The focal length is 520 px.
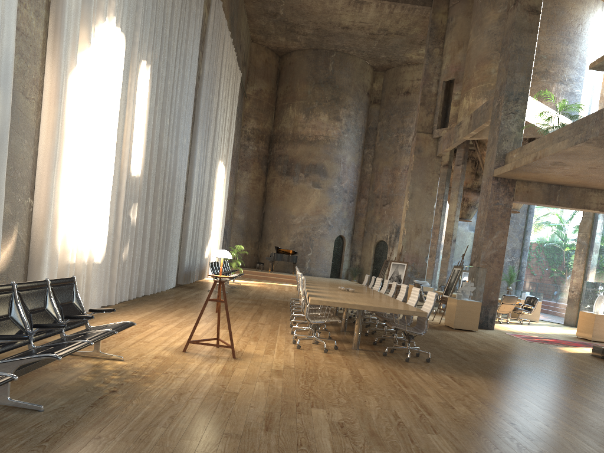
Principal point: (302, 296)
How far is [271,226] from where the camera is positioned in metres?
27.2

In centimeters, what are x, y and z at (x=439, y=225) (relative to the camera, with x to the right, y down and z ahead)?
(555, -290, 2099)

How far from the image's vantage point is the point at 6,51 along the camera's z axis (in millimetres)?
5088

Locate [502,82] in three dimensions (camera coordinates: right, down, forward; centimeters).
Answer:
(506, -540, 1307)

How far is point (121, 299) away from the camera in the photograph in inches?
377

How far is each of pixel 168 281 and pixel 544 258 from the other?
29.8m

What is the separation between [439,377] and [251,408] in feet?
10.1

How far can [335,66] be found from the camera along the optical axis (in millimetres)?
25756

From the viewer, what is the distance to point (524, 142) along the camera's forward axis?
646 inches

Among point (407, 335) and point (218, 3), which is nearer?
point (407, 335)

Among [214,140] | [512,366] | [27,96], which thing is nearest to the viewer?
[27,96]

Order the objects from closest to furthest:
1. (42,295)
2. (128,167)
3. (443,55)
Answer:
(42,295), (128,167), (443,55)

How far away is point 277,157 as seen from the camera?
1063 inches

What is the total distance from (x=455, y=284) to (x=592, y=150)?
131ft

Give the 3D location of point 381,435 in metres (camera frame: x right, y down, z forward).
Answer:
(0.63, 1.09, 4.07)

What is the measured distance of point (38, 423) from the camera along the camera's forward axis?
3.49 m

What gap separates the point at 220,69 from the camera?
17.1 m

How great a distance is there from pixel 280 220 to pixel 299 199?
1.45m

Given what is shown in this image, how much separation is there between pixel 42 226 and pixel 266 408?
12.7ft

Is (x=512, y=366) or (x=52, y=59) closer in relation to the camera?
(x=52, y=59)

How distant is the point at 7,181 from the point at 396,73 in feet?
81.5

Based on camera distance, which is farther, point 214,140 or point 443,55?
point 443,55

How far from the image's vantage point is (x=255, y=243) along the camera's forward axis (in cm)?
2771
